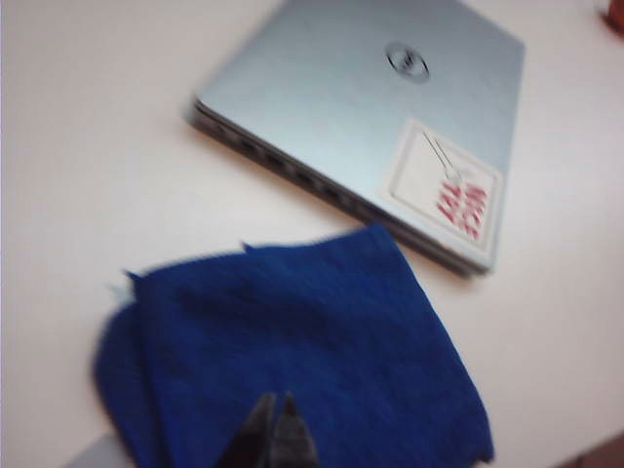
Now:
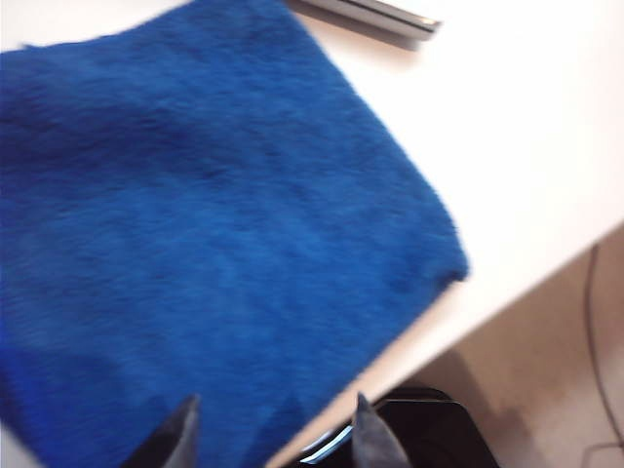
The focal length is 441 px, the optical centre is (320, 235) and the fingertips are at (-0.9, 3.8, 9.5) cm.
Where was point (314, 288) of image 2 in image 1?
[382, 444]
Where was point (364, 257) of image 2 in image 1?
[420, 429]
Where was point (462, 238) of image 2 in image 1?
[492, 432]
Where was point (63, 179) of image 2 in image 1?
[247, 333]
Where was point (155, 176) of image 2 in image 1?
[300, 342]
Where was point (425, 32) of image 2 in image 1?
[479, 272]
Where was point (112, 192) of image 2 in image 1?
[271, 347]
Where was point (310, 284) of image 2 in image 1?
[380, 441]
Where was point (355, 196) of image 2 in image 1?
[421, 382]
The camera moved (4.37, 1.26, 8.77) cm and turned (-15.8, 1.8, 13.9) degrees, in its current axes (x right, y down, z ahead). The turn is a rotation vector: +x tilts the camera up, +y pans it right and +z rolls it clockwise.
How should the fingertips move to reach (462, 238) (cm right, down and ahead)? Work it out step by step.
Same point in image 1: (492, 432)
Lens distortion: small, but there's too little parallax to triangulate reliably
Depth by eye ≈ 19.9 cm
Right of the camera = (x − centre x) × depth ÷ focal length = (462 − 320) × 19.9 ÷ 441 = 6.4 cm
Down from the camera = (y − centre y) × depth ÷ focal length = (238 − 235) × 19.9 ÷ 441 = 0.1 cm
From the fingertips = (right, down, depth) − fingertips = (6.4, 0.1, 19.9) − (-0.9, 3.8, 9.5) = (7.3, -3.7, 10.4) cm
Would the fingertips close on that exact spot? no
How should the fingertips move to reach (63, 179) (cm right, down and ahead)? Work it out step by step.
Same point in image 1: (247, 333)
Lens distortion: small
Without the rotation = (247, 333) rotated by (15.8, -1.8, -13.9) degrees = (246, 227)
Shift in x = 246 − 63 = 183 px
Pixels from centre = 246 − 320 = -74 px
Depth = (focal length × move right − pixels from centre × move ahead) ÷ shift = (441 × 4.37 − (-74) × 8.77) ÷ 183 = (1927.17 − (-648.98)) ÷ 183 = 2576.15 ÷ 183 = 14.1 cm
Right of the camera = (x − centre x) × depth ÷ focal length = (63 − 320) × 14.1 ÷ 441 = -8.2 cm
Down from the camera = (y − centre y) × depth ÷ focal length = (179 − 235) × 14.1 ÷ 441 = -1.8 cm
From the fingertips = (right, down, depth) − fingertips = (-8.2, -1.8, 14.1) − (-0.9, 3.8, 9.5) = (-7.3, -5.6, 4.6) cm
Would the fingertips close on that exact spot? no
